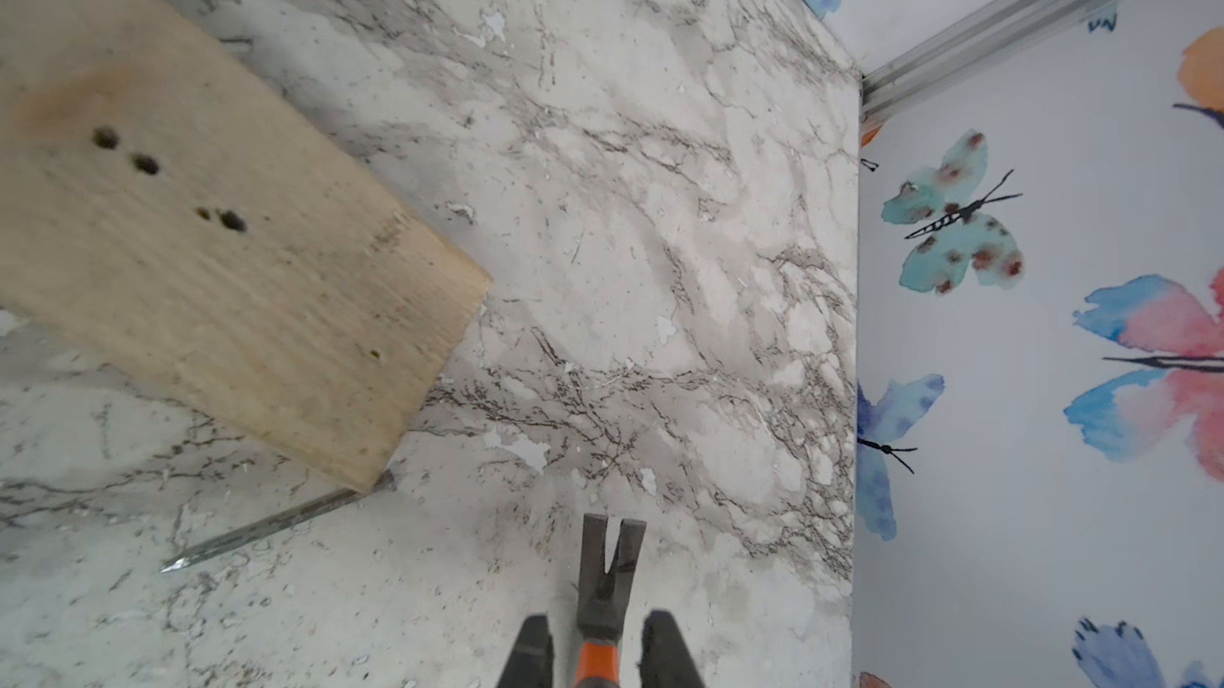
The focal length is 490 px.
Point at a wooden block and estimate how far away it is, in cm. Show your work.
Position in the image: (100, 174)
Edge pixels: (60, 328), (219, 45)
Span in pixels = sqrt((219 - 60)^2 + (328 - 45)^2) = 325 px
Real span ≈ 7.8 cm
Distance = focal length * real span / span in pixels = 490 * 7.8 / 325 = 11.8 cm
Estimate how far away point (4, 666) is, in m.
0.125
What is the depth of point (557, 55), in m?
0.253
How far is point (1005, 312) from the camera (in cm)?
40.2
